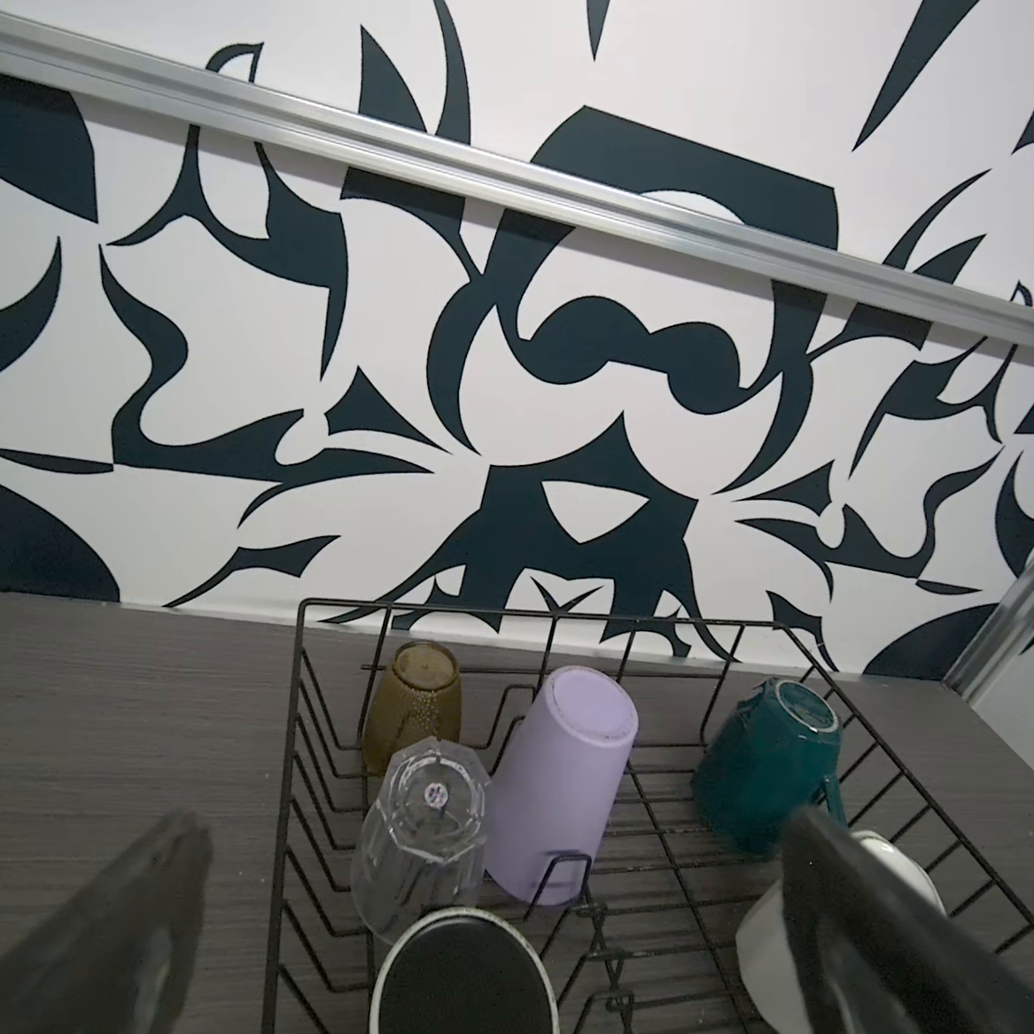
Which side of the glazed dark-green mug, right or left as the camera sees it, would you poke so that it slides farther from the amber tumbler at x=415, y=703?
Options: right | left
left
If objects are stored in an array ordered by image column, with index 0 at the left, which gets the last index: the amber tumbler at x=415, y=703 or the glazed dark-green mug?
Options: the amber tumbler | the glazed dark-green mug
the glazed dark-green mug
